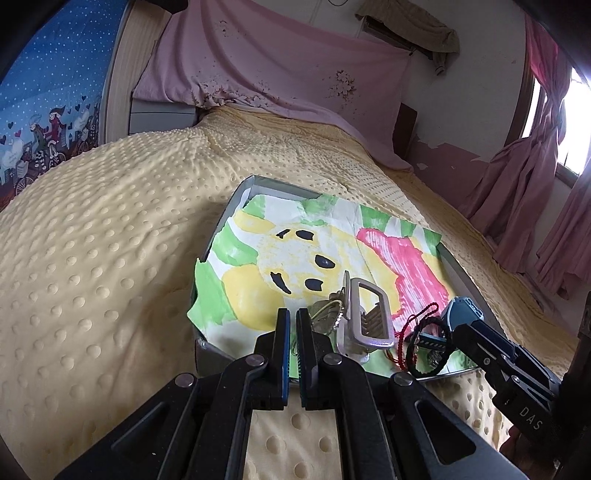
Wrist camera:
Where along the depth axis is the tray seen at (236, 194), counting from the camera?
1. 0.231 m 2. 0.162 m 3. 0.113 m
1

Looking at this photo, what's the depth of point (435, 239)?
1. 0.163 m 2. 0.350 m
2

Estimate depth: the painted paper seen at (296, 259).
1. 0.050 m 2. 0.106 m 3. 0.225 m
3

Taking depth into account, what's the distance between the tray seen at (236, 194) and point (115, 189)?
1. 0.499 m 2. 0.281 m 3. 0.158 m
3

does point (129, 369) exceed 0.04 m in distance from the camera
1. No 2. Yes
2

Point (115, 189) is how far from the camera?
1. 0.300 m 2. 0.206 m
2

